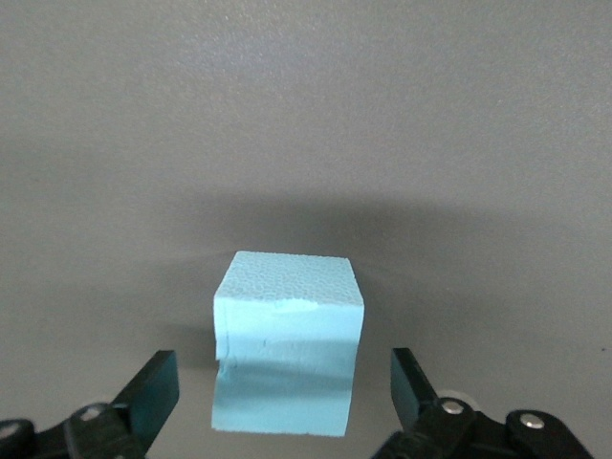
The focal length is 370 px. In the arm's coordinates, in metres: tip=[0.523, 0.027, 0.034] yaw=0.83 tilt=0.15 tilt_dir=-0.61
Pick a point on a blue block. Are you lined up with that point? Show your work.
Blue block: pixel (288, 310)
Spot straight below the gripper: (285, 373)
Error right in the picture ≈ 0.004 m
Error up in the picture ≈ 0.043 m
Picture right, in the arm's axes = (cos(yaw), sin(yaw)) = (cos(0.83), sin(0.83)) = (0.675, 0.738)
Picture up, in the arm's axes = (-sin(yaw), cos(yaw)) = (-0.738, 0.675)
Move = error right * picture right + error up * picture up = 0.004 * (0.675, 0.738) + 0.043 * (-0.738, 0.675) = (-0.029, 0.032) m
New position = tip + move = (0.523, 0.027) + (-0.029, 0.032) = (0.494, 0.059) m
Distance to move = sqrt((-0.029)^2 + 0.032^2) = 0.043 m
Lined up (within 0.02 m)? 0.043 >= 0.02, so no
